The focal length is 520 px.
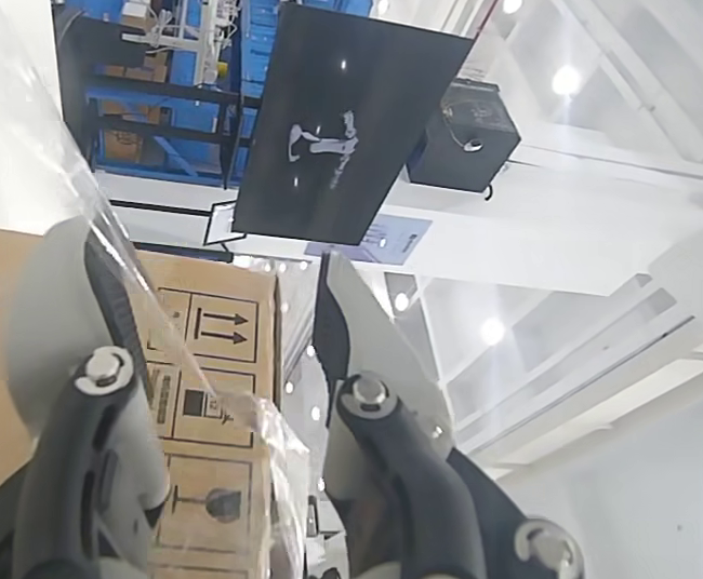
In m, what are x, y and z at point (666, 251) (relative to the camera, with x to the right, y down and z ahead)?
(2.520, -0.315, 4.587)

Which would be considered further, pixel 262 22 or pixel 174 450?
pixel 262 22

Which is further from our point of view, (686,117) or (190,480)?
(686,117)

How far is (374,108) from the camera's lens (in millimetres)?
2504

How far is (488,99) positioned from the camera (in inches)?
151.39

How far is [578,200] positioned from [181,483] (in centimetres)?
449.8

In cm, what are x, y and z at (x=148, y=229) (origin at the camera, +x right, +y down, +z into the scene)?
(-147.7, -43.8, 361.8)

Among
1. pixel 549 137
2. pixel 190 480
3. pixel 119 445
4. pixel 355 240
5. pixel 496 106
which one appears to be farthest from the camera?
pixel 549 137

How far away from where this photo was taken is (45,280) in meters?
0.101

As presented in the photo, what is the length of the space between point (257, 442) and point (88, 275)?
0.123 m

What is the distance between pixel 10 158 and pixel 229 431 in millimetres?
231

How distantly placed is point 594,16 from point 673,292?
7.790 feet

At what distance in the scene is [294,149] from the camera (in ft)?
8.553

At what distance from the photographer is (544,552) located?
0.248 feet

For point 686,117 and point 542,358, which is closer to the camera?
point 686,117

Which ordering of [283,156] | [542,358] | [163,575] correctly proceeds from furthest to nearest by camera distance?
[542,358] → [283,156] → [163,575]

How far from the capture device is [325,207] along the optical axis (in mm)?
3010

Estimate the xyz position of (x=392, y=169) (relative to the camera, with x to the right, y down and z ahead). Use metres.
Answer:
(0.214, -0.646, 2.837)

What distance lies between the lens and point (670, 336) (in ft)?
14.941

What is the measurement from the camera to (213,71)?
102.90 inches

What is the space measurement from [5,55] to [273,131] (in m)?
2.330

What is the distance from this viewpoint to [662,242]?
4504 millimetres

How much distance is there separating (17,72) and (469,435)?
5248 mm
